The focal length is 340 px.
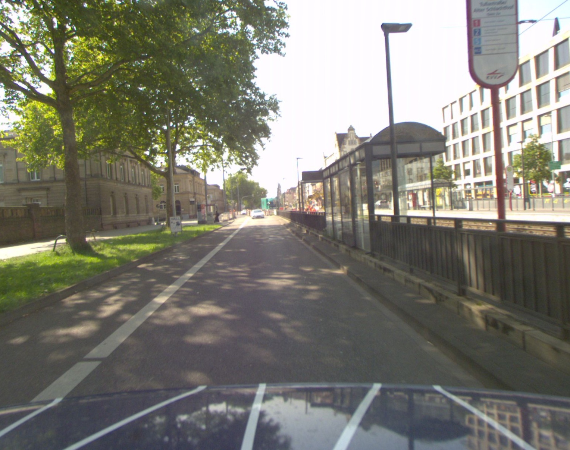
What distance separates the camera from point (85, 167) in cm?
3181

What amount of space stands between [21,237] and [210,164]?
18.8 m

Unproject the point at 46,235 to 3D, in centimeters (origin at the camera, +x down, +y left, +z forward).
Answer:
(72, 1735, 2352)

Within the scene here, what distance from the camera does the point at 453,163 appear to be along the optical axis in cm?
6433

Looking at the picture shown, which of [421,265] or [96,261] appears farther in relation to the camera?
[96,261]

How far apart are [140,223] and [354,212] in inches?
1526

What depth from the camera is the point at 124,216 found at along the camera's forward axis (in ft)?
122

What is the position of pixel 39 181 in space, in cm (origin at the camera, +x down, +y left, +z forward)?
(-429, 2412, 3154)

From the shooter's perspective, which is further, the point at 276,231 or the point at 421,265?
the point at 276,231

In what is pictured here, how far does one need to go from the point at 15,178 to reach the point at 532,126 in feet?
199

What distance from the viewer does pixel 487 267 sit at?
12.1ft

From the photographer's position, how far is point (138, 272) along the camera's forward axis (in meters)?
9.26

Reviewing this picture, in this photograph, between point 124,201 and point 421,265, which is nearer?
point 421,265

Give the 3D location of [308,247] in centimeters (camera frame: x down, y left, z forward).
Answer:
(87, -87, 1365)

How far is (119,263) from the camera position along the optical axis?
32.3 ft

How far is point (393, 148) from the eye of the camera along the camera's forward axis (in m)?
6.56

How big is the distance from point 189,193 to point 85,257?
64943mm

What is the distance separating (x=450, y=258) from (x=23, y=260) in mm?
14259

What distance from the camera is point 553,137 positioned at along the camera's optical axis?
42706mm

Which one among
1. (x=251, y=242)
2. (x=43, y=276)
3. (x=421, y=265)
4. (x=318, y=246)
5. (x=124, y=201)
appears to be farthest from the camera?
(x=124, y=201)

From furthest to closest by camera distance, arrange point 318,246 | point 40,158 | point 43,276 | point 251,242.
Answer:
point 40,158
point 251,242
point 318,246
point 43,276

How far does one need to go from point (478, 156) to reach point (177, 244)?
56.3 meters

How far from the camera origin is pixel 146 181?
45528mm
